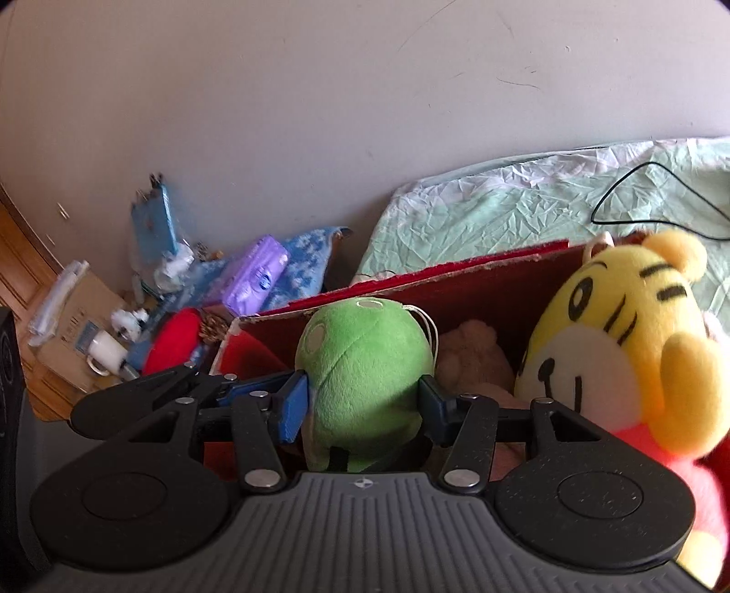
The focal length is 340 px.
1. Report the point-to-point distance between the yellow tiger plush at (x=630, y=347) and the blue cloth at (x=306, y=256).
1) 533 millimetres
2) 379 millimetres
1
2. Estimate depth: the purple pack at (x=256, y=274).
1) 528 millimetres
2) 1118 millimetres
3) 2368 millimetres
1
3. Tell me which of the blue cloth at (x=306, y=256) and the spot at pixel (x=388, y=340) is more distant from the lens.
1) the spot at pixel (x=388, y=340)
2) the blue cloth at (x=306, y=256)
2
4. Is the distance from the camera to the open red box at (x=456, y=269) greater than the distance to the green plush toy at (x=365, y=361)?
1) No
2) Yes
2
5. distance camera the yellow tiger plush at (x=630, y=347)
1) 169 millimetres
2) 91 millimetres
2
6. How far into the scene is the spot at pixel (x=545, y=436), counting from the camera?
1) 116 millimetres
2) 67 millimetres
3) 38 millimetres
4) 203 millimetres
2
